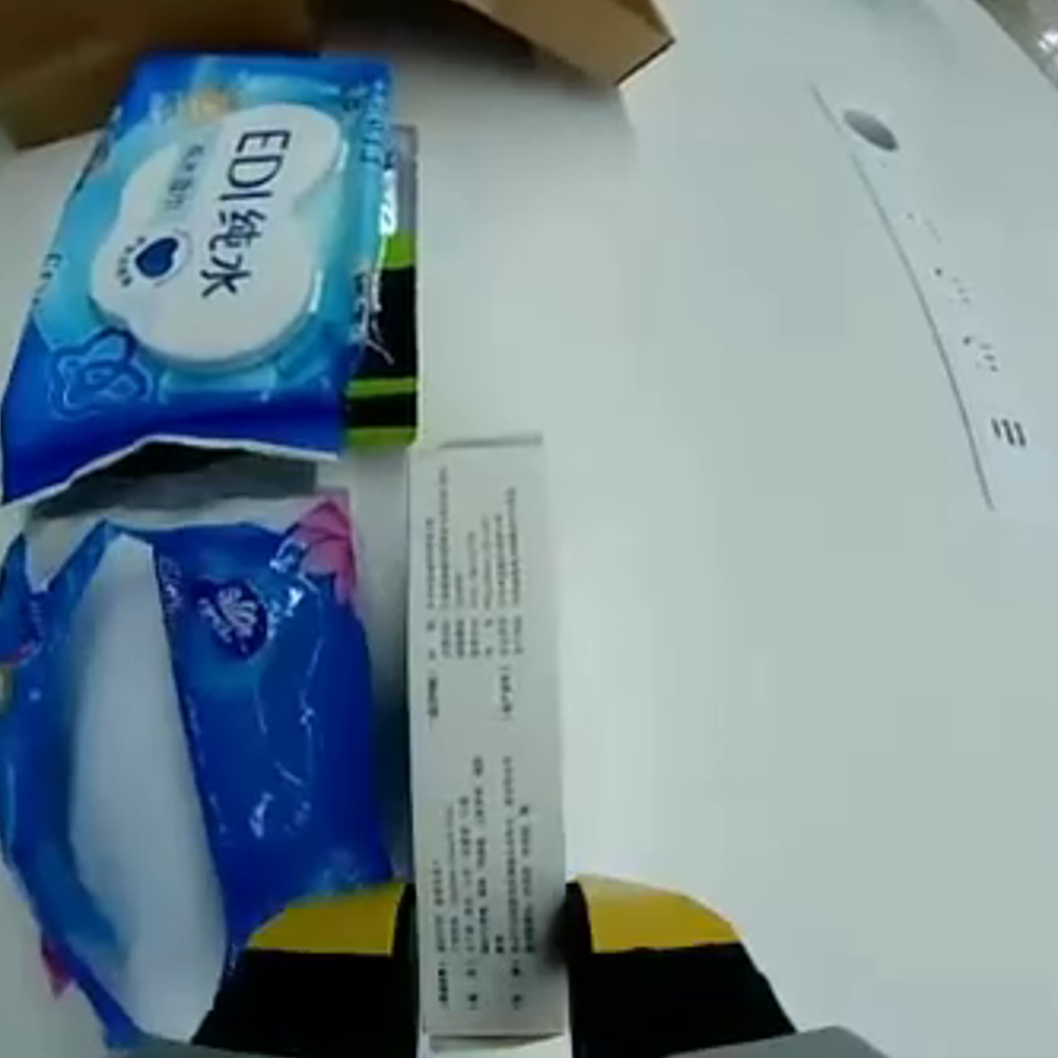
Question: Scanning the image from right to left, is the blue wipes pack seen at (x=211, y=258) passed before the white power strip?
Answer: No

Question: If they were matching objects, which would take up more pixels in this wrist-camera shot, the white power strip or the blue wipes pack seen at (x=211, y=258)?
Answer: The blue wipes pack

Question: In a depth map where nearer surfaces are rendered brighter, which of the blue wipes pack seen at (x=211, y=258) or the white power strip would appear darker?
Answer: The white power strip

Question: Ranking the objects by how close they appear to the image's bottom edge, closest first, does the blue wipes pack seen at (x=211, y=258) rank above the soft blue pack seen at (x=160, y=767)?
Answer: No

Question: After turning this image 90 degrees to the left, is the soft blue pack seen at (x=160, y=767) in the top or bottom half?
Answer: Bottom

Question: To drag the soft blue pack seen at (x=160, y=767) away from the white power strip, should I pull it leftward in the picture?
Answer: Yes

